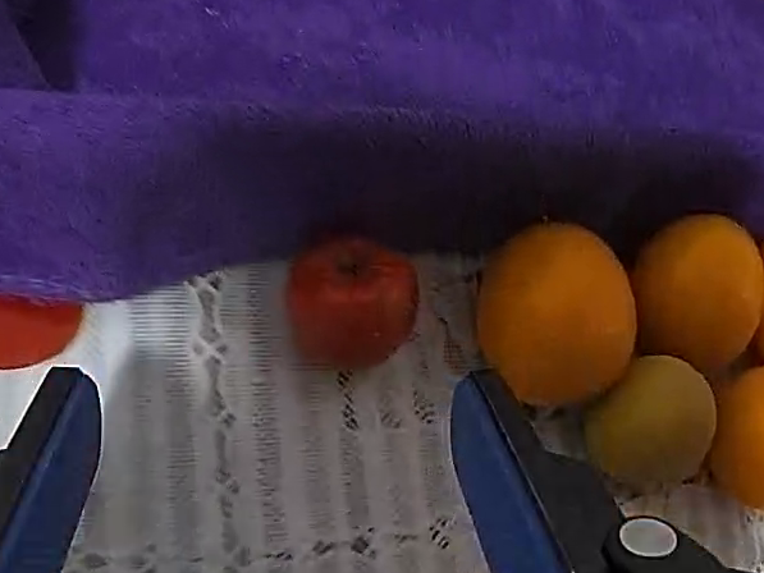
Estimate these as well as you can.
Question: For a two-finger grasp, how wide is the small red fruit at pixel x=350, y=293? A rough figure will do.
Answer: approximately 0.02m

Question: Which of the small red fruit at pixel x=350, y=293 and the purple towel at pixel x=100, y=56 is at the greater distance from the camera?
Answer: the purple towel

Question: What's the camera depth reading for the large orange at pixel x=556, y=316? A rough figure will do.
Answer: approximately 0.13m

